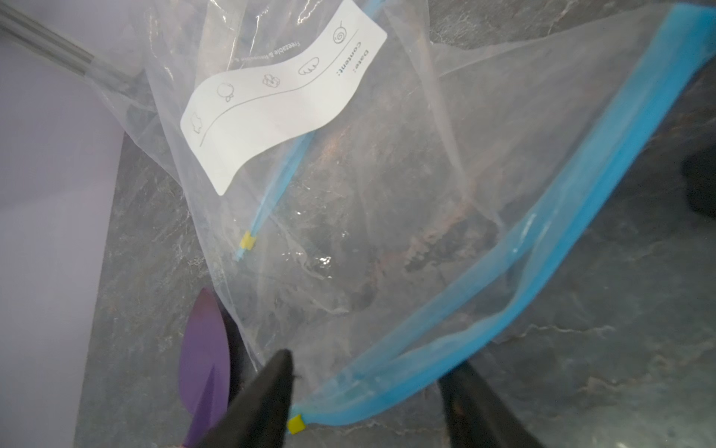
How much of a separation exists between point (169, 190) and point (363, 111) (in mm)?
283

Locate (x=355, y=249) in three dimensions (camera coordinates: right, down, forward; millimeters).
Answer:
(-4, 18, 168)

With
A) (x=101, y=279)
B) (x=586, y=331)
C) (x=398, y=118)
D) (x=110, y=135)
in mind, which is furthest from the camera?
(x=110, y=135)

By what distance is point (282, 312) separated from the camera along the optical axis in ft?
0.618

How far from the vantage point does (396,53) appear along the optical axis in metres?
0.178

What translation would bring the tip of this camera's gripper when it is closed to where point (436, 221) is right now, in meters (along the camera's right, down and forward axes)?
(0.044, -0.050, 0.051)

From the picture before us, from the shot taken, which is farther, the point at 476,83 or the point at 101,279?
the point at 101,279

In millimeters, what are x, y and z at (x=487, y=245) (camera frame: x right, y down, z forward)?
(67, 12, 133)

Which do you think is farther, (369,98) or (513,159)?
(369,98)

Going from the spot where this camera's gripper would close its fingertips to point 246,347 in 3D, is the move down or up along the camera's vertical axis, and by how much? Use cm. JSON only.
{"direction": "down", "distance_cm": 4.5}

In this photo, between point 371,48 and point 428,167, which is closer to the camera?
point 428,167

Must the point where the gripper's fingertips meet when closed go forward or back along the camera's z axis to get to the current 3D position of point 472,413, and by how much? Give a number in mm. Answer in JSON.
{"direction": "back", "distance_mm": 31}

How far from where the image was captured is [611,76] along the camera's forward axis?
0.403ft

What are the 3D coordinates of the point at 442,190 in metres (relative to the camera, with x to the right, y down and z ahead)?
(0.048, -0.017, 0.148)

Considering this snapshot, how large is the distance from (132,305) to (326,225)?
300 mm

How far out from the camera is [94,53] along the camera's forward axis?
1.501 ft

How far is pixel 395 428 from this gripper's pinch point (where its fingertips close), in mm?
76

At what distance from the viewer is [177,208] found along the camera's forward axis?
30.0cm

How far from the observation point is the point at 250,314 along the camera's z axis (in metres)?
0.207

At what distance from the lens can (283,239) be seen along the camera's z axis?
0.649 ft

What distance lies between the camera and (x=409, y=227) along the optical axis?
0.502ft

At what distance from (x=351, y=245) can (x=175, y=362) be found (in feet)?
0.727

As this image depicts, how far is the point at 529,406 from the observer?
115 millimetres

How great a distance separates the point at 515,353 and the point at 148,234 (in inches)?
15.96

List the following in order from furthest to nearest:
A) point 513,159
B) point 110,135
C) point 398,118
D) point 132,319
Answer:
point 110,135 > point 132,319 > point 398,118 > point 513,159

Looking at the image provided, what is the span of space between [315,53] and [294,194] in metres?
0.103

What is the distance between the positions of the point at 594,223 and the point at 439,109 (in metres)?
0.099
